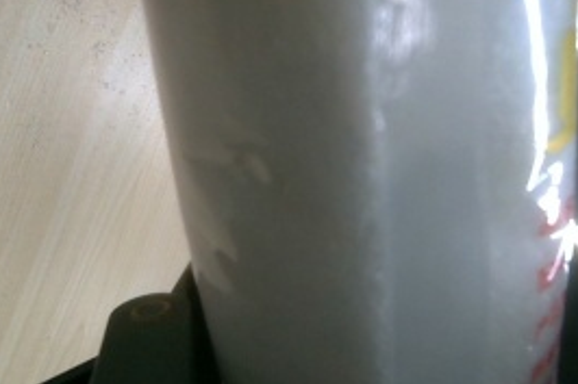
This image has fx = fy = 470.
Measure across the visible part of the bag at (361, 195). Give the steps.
Actual span ~ 5.4 cm
Opposite edges: (179, 195), (572, 195)
Span in the image = 572 - 179 = 393 px
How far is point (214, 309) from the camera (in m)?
0.069
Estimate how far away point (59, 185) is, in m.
0.232
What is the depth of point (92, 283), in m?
0.297
